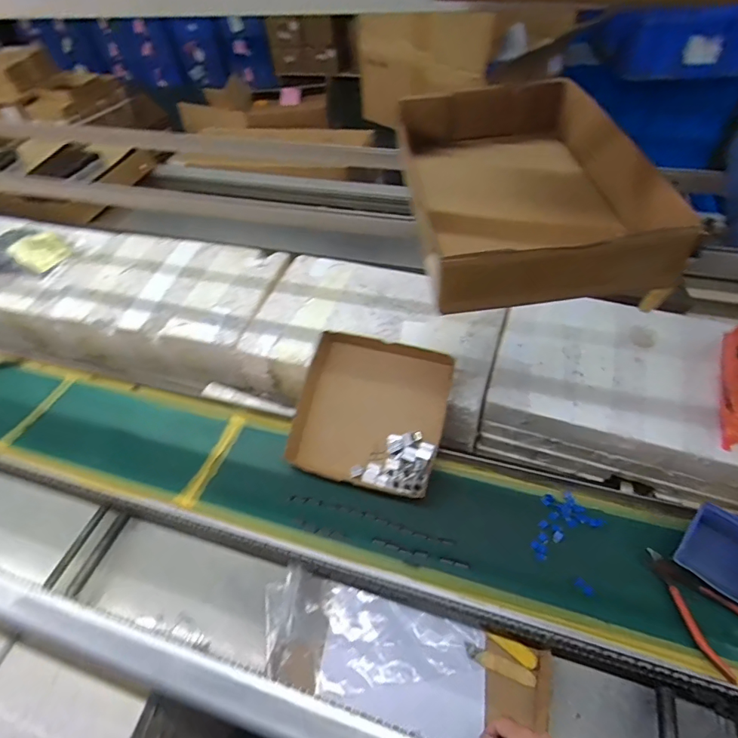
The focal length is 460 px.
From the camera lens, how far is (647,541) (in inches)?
24.95

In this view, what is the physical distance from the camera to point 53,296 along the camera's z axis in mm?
1017

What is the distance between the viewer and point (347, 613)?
69.0 cm

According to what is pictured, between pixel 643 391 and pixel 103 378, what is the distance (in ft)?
3.205

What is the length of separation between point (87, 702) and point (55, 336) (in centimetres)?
71.5

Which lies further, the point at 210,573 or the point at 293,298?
the point at 293,298

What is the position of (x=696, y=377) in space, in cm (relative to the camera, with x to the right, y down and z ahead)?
(50.9, 1.3, 71.7)

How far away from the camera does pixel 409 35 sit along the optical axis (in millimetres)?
1501

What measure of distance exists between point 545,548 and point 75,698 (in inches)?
32.25

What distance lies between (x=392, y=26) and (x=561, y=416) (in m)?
1.463

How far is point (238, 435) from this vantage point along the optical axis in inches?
31.42

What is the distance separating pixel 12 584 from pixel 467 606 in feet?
2.135

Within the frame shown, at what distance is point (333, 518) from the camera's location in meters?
0.681

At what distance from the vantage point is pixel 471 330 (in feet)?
2.732

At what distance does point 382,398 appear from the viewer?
2.556 ft

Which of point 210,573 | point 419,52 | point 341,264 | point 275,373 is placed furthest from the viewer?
point 419,52

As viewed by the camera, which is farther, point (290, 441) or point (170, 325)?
point (170, 325)

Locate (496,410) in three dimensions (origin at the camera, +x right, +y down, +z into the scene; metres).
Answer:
(0.209, 0.068, 0.757)

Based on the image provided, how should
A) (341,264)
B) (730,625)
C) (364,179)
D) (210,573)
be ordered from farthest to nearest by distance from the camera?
(364,179)
(341,264)
(210,573)
(730,625)

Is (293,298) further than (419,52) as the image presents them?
No

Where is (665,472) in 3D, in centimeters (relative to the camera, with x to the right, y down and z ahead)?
(46.3, 16.2, 72.0)

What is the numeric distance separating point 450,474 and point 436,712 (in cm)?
31.6

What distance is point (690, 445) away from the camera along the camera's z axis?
674 mm
